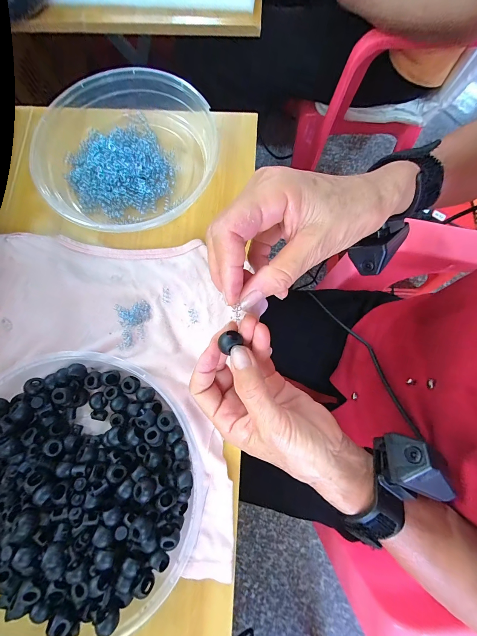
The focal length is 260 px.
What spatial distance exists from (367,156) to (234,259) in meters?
1.054

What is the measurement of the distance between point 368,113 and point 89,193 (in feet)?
1.974

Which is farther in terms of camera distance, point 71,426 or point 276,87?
point 276,87

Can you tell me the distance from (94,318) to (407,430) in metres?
0.364

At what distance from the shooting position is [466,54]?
0.459 m

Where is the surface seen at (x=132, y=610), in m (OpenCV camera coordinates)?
(-0.087, 0.239, 0.216)

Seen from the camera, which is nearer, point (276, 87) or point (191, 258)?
point (191, 258)

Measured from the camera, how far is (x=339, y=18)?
1.367ft

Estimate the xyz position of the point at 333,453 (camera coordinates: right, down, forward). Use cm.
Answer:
(6.9, 9.9, 19.2)

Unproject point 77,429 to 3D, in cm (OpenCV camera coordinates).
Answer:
(-16.0, 11.1, 26.4)

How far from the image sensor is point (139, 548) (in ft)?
0.733

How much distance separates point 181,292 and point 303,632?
36.07 inches

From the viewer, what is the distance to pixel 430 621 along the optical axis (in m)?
0.264

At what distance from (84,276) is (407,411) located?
393 mm

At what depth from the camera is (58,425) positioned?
0.260m

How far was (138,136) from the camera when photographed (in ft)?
1.068

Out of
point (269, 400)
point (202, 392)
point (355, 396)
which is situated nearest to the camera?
point (269, 400)

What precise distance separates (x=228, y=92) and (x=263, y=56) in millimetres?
98

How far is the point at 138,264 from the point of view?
0.301 metres

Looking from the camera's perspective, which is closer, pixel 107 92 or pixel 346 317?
pixel 107 92

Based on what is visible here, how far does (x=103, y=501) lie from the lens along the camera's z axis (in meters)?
0.229

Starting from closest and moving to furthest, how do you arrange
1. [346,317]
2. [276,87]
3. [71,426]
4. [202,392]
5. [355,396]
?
[202,392] → [71,426] → [355,396] → [346,317] → [276,87]

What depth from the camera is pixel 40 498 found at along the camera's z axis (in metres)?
0.219
